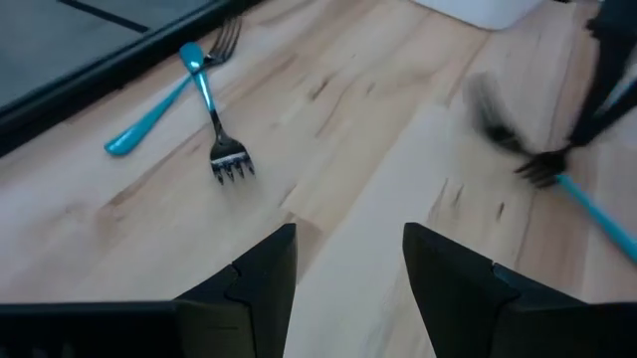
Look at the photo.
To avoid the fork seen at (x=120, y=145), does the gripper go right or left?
right
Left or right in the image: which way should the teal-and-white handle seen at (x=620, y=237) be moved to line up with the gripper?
left
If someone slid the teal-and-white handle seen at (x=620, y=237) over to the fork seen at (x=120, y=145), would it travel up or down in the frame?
up
